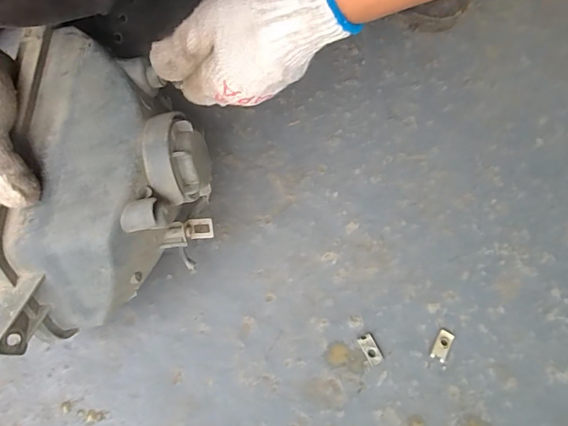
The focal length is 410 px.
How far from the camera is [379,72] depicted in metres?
0.431

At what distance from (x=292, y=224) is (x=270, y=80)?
0.136 m

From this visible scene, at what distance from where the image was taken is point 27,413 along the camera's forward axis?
0.315 meters

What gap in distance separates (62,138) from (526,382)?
0.390m

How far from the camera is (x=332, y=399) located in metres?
0.312

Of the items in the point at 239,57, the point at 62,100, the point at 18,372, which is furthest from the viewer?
the point at 18,372

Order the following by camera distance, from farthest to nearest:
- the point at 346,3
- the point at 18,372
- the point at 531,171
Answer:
the point at 531,171 > the point at 18,372 > the point at 346,3

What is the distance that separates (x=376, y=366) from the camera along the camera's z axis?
317 millimetres

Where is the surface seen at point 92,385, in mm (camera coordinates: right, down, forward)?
(-151, 137, 321)

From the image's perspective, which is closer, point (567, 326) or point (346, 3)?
point (346, 3)

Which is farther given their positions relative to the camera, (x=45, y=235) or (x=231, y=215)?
(x=231, y=215)

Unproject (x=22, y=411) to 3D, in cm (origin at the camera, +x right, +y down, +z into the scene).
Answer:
(-20.4, 15.5, 31.6)

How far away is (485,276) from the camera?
0.346 m

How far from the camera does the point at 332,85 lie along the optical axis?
1.384 ft

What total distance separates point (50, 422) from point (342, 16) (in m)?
0.357

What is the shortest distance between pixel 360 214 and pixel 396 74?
0.165m

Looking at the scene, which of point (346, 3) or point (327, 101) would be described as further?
point (327, 101)

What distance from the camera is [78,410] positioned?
1.027ft

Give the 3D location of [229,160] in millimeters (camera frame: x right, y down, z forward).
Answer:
(-52, -50, 391)

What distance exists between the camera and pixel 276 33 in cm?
25.3

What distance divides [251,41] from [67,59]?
0.487 feet

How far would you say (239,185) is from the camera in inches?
15.06

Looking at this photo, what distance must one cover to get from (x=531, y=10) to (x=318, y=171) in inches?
12.54
